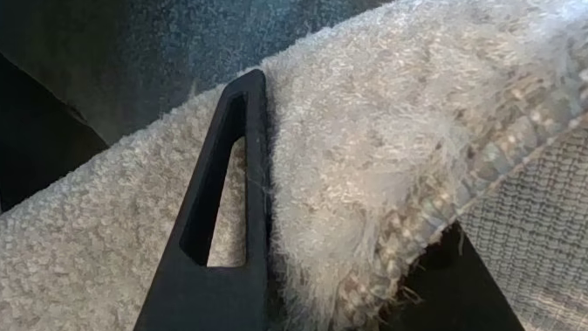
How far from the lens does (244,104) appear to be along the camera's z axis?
11.9 cm

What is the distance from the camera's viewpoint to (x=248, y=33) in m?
0.314

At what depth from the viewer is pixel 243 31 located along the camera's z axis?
1.035 feet

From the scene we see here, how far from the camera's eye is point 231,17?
31.4 cm

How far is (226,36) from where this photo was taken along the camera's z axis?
0.325m

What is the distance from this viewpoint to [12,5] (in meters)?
0.458

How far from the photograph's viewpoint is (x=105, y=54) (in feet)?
1.374

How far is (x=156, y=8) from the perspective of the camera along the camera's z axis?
35.4 centimetres

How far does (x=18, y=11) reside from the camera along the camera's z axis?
1.504 feet
